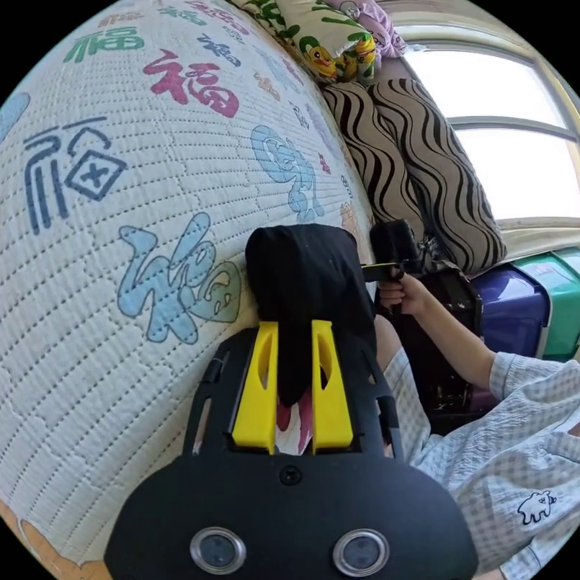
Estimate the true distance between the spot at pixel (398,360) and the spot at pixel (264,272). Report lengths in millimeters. 467
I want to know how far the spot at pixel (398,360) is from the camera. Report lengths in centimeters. 45.7
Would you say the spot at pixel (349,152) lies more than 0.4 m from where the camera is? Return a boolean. true
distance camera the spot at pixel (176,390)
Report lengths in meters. 0.105
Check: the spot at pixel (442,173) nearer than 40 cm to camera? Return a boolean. false
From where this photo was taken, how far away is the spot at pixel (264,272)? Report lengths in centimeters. 15.8
